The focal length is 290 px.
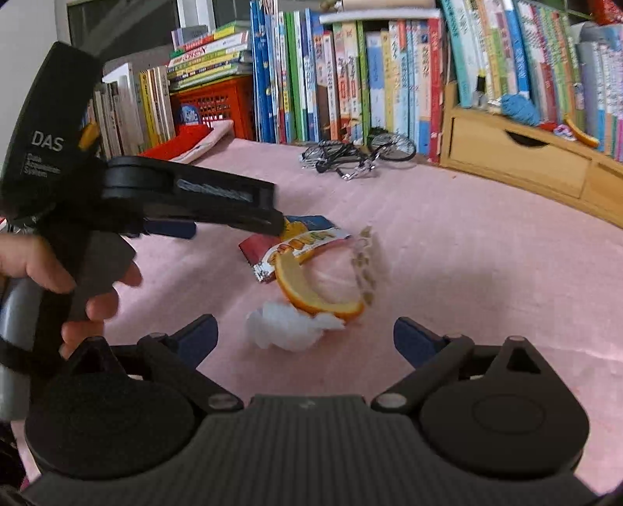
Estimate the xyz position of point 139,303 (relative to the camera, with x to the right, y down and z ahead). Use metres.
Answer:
(-0.149, 0.050, 0.223)

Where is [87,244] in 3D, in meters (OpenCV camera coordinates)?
(-0.108, -0.002, 0.112)

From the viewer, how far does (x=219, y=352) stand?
18.3 centimetres

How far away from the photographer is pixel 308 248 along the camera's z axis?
0.766ft

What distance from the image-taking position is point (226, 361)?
0.178 meters

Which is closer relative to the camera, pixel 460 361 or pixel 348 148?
pixel 460 361

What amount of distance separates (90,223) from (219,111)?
1.705 ft

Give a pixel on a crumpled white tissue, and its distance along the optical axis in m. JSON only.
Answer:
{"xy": [284, 329], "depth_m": 0.171}

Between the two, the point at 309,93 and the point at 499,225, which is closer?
the point at 499,225

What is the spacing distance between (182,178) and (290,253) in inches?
4.46

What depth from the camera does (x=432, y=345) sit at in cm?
9.0

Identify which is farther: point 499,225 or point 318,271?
point 499,225

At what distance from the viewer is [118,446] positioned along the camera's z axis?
0.035 m

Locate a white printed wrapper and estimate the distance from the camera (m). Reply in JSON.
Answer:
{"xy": [308, 243], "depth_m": 0.237}

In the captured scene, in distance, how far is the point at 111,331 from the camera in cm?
19.9

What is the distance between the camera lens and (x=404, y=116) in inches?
17.03

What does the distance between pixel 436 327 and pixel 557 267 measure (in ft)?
0.527

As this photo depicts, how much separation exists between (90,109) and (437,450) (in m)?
0.630

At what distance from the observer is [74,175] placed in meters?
0.090

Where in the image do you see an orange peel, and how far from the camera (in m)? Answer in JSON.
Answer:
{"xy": [312, 296], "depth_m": 0.183}

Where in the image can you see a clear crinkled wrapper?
(366, 265)
